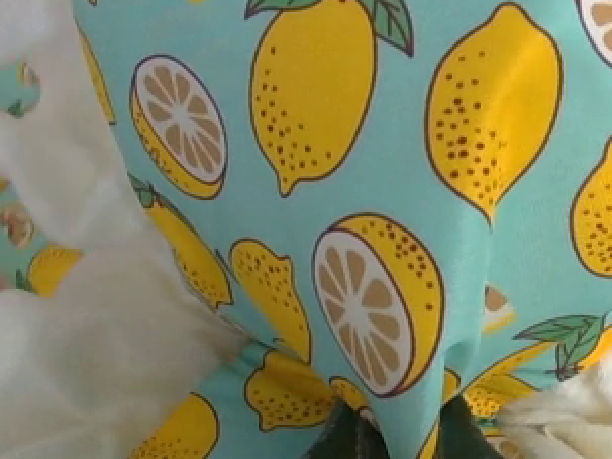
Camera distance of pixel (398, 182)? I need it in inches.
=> 3.6 in.
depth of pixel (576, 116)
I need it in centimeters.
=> 9.0 cm.
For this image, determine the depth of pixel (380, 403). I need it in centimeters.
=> 10.1 cm.
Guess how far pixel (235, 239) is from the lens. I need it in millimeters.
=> 112 mm.
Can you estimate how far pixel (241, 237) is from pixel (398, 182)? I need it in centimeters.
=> 2.8 cm.
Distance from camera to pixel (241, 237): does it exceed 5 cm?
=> Yes.
